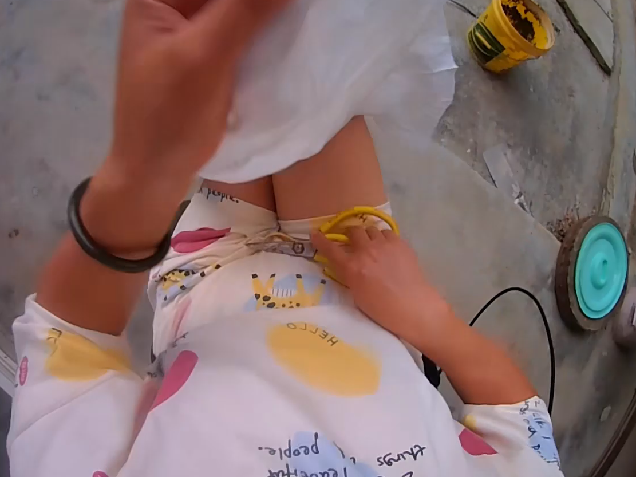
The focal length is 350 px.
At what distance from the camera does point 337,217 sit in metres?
0.431

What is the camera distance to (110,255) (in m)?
0.178

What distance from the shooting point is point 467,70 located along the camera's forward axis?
3.607ft

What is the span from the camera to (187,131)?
119 millimetres

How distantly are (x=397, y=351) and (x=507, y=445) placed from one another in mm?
154

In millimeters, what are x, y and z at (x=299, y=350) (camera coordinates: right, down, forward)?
(-16, 104, 315)

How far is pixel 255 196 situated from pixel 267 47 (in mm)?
346

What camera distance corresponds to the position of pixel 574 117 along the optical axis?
3.926 ft

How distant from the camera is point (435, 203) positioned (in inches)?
39.45

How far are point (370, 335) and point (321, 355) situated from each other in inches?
2.43

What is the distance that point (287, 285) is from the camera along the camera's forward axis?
0.394 metres

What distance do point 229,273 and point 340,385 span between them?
0.649 ft

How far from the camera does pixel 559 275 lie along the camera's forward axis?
1018 mm

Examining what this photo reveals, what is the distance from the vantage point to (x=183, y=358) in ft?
0.875

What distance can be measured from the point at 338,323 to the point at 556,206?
124.0 centimetres

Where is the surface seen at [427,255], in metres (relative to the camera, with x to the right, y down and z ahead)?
(0.315, 0.050, 0.977)

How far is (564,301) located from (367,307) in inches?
41.99

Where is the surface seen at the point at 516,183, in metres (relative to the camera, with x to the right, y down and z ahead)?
(0.717, -0.189, 1.116)
